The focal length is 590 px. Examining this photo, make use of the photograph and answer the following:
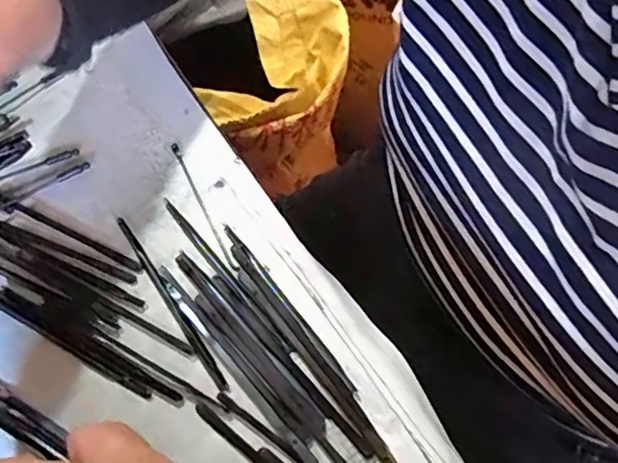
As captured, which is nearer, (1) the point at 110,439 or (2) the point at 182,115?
(1) the point at 110,439

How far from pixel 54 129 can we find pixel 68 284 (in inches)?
3.70

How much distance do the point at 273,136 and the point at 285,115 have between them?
0.026 m

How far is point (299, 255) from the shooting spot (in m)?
0.264

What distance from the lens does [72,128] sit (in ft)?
1.022

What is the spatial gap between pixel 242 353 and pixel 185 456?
1.76 inches

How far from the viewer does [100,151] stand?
30.4cm

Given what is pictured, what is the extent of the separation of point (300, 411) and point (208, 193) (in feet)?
0.377

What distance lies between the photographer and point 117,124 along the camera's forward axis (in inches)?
12.30

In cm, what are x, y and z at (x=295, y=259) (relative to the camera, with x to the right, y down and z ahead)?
(-0.6, 1.2, 26.3)

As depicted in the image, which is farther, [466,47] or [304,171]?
[304,171]

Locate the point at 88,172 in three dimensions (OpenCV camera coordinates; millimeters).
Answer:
(-111, -30, 295)

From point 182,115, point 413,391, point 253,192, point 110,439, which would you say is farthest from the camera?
point 182,115

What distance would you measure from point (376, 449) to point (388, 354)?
1.47 inches

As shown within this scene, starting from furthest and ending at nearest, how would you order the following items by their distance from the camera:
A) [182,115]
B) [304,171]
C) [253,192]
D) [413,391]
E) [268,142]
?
[304,171], [268,142], [182,115], [253,192], [413,391]

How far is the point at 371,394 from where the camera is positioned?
0.747 ft

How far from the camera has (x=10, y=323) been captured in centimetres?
25.4

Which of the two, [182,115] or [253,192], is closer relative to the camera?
[253,192]

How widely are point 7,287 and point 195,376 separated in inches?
3.90

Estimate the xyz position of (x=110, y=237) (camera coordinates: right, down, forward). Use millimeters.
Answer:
(-94, 3, 278)

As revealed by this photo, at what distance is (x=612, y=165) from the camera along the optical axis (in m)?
0.192

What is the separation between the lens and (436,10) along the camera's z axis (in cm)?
23.6

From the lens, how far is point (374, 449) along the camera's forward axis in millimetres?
219
